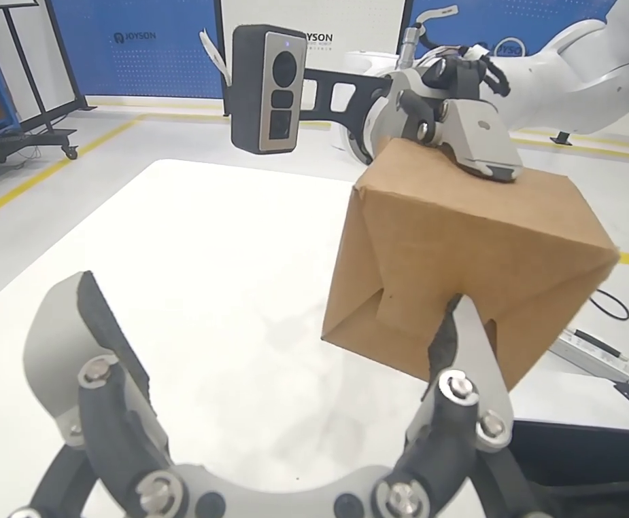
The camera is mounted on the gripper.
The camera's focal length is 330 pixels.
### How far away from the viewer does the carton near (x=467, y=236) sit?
That's 111 mm.

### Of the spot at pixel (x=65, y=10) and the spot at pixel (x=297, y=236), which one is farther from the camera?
The spot at pixel (x=65, y=10) is the more distant one.

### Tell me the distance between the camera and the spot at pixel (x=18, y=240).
Around 1401 mm.

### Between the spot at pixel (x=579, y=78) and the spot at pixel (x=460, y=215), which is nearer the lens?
The spot at pixel (x=460, y=215) is the nearer one.

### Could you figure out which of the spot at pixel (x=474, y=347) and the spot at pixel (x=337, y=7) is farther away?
That would be the spot at pixel (x=337, y=7).

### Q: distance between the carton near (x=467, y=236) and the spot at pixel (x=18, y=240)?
About 1960 mm apart.

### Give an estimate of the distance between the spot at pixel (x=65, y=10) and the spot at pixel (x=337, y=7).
Straight line: 2319 mm.

